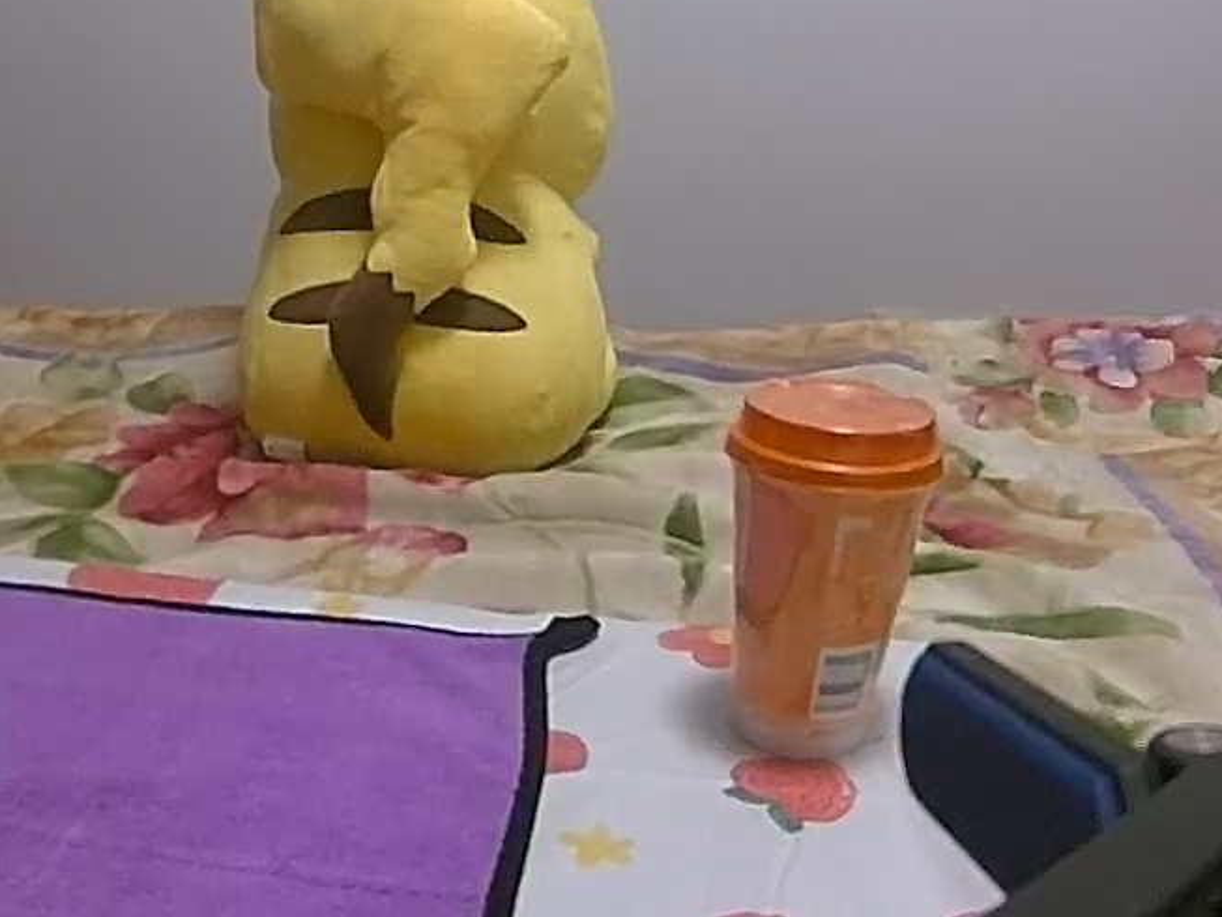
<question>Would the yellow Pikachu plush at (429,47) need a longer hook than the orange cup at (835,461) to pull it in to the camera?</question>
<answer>yes</answer>
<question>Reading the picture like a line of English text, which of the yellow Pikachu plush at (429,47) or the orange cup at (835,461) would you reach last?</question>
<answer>the orange cup</answer>
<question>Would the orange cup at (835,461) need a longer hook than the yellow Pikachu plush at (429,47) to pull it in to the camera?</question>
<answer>no</answer>
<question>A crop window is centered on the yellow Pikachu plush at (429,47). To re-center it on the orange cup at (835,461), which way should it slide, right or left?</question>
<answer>right</answer>
